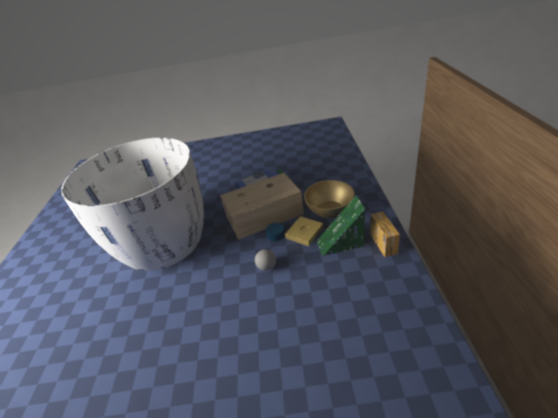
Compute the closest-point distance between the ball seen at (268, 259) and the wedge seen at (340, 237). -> 97 mm
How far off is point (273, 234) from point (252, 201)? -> 92 mm
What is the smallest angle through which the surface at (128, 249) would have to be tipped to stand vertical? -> 9°
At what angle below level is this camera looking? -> 38°
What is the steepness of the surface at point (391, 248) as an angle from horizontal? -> 90°
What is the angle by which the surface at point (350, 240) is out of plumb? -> 0°
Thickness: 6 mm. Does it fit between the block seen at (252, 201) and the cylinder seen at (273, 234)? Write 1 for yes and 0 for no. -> 1
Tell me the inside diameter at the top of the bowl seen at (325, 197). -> 109 mm
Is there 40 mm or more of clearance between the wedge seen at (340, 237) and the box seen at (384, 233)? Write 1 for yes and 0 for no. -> 0
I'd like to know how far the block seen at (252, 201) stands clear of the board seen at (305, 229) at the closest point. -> 18 mm
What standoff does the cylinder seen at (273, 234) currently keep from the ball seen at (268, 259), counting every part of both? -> 55 mm
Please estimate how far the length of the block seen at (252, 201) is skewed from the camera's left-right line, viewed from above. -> 23°
